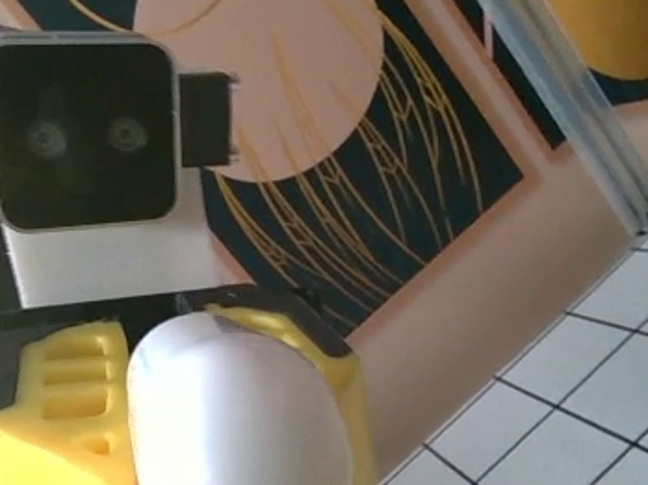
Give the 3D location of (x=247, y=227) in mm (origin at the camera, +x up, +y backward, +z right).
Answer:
(15, -754, -79)

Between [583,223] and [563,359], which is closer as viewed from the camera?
[563,359]

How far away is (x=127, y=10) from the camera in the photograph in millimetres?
706

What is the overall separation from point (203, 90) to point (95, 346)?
70 millimetres

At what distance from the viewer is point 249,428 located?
8.0cm

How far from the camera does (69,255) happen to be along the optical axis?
0.571 ft

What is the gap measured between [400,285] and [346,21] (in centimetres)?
28.0

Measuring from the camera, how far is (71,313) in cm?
17.1

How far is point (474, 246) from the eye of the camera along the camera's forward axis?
82.8cm

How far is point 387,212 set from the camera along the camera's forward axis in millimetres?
798

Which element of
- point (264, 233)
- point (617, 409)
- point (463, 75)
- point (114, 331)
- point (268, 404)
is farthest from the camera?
point (463, 75)

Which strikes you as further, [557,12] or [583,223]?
[583,223]

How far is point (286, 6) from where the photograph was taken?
75.4 centimetres

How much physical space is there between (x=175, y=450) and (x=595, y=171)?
85.5 cm

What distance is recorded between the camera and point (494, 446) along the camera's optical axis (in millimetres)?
658

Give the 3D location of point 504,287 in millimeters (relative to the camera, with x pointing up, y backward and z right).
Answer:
(-51, -839, 202)

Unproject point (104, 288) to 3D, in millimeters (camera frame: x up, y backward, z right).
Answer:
(-12, -183, -55)

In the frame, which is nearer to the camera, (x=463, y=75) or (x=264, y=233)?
(x=264, y=233)

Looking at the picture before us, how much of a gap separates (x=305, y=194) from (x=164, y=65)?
1.993 ft

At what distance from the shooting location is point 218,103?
18.3cm

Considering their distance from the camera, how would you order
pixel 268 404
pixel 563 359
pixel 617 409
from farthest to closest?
1. pixel 563 359
2. pixel 617 409
3. pixel 268 404

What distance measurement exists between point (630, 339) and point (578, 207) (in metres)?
0.237

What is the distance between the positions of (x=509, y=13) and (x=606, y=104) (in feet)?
0.480
